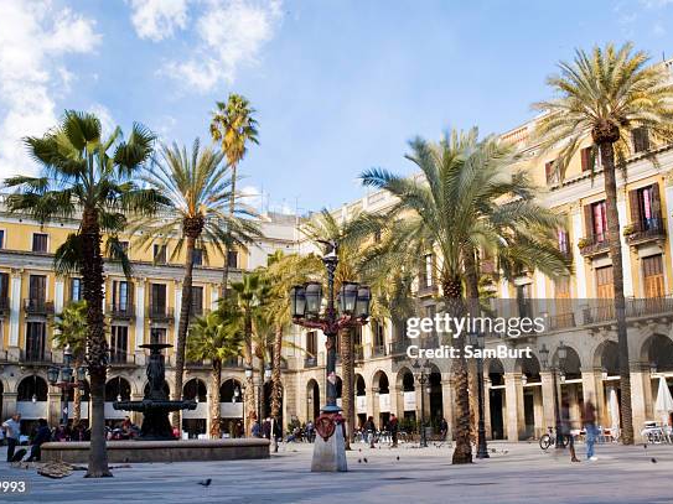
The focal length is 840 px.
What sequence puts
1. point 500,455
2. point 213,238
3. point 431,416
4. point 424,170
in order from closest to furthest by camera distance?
point 424,170 < point 500,455 < point 213,238 < point 431,416

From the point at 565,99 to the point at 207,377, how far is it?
1546 inches

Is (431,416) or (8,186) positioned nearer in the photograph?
(8,186)

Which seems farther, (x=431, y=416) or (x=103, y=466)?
(x=431, y=416)

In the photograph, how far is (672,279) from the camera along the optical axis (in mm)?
36103

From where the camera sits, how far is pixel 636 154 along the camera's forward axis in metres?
38.2

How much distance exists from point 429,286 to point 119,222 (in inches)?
1234

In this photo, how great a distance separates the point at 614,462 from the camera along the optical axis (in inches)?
790

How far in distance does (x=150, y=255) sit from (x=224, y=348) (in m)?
20.2

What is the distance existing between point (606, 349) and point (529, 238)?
15582 mm

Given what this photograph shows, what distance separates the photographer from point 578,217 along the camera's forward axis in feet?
136

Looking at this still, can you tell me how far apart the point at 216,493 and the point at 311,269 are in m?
23.1

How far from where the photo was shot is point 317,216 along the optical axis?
114ft

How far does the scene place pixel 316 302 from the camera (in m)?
18.5

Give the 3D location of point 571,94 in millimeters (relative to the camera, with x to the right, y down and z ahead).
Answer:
(8683, -5805, 31014)

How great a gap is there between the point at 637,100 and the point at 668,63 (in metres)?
7.91

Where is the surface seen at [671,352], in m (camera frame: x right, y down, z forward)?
(15.10, 4.53, 38.02)

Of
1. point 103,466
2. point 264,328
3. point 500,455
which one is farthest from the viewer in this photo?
point 264,328

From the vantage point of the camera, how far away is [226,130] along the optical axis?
47.7 meters

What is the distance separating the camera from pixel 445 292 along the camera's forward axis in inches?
882

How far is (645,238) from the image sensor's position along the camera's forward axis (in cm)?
3709

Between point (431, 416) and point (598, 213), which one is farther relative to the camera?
point (431, 416)

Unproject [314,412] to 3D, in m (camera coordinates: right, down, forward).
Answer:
(-1.66, 11.96, 62.14)
